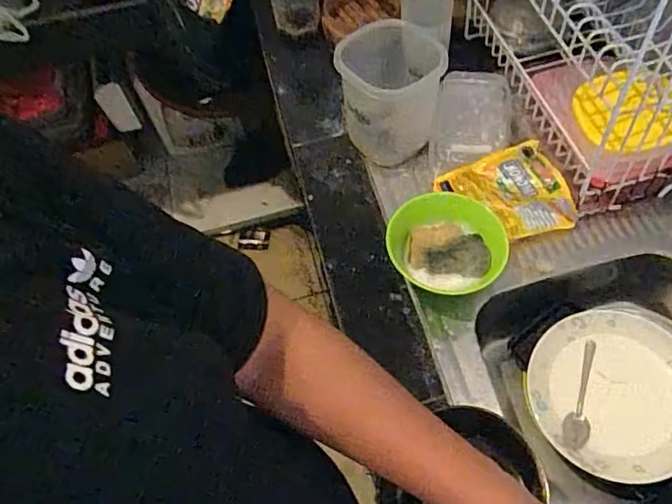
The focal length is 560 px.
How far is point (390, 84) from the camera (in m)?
0.752
